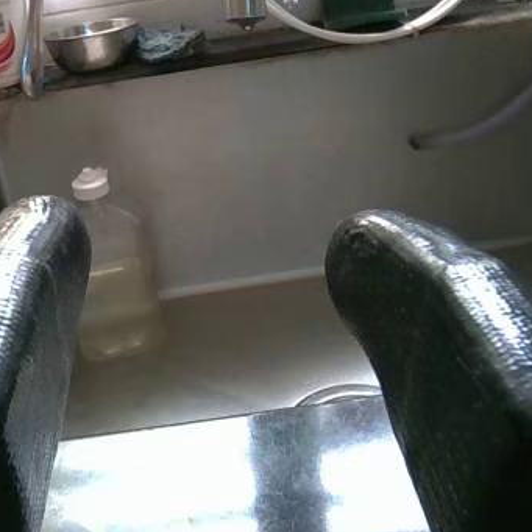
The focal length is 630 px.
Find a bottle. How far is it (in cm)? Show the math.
Position in the image: (113, 275)
Endpoints: (114, 202), (120, 356)
Size in pixels = sqrt((120 - 114)**2 + (356 - 202)**2) = 154 px
Physical size ~ 13.6 cm
Distance = focal length * physical size / size in pixels = 630 * 13.6 / 154 = 55.6 cm
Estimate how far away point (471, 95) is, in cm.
54.8
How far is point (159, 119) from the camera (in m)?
0.55
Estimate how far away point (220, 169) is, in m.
0.57
